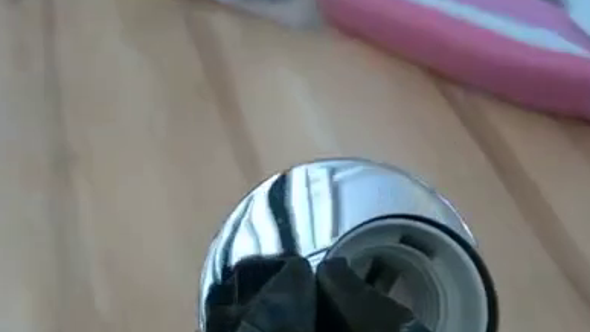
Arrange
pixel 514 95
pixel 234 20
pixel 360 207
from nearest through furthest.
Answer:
pixel 360 207 → pixel 514 95 → pixel 234 20

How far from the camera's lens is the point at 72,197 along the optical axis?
0.28 meters

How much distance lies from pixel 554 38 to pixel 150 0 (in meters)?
0.25

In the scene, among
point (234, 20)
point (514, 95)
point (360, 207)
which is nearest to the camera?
point (360, 207)

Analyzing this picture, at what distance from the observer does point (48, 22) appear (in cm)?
35.5

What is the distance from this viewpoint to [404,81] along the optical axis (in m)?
0.29

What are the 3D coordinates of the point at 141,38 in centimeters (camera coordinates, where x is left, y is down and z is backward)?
(10.2, -8.4, -33.2)

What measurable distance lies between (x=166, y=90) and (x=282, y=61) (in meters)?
0.07

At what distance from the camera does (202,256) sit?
0.25m

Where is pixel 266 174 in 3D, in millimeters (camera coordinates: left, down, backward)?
(16, 5, -267)

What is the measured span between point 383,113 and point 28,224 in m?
0.21

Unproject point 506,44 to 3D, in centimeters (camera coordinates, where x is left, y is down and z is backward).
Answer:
(-10.3, -5.8, -25.5)

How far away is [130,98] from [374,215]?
0.22 meters

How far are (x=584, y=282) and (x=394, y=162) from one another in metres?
0.10

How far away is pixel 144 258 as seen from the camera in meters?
0.25

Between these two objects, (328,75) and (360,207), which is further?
(328,75)

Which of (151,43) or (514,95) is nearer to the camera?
(514,95)

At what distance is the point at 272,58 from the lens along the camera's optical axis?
307mm

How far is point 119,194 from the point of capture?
274 millimetres

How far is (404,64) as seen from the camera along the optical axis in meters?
0.29

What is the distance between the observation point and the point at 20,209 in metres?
0.28

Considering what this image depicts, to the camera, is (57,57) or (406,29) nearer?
(406,29)

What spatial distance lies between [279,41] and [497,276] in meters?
0.18
